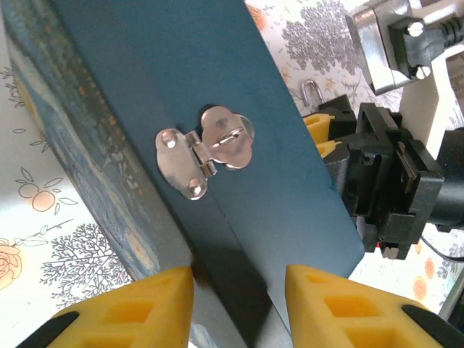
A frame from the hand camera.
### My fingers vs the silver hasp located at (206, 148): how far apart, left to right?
0.011 meters left

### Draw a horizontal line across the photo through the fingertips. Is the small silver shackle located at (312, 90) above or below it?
Above

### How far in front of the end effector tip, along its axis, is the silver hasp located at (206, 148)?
Approx. 0.016 meters

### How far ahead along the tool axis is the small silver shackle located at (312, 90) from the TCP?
Approx. 0.262 meters

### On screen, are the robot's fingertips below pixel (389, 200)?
Yes

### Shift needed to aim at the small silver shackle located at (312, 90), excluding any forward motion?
0.086 meters right, 0.017 meters up

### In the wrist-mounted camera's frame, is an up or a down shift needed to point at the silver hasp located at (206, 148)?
Up

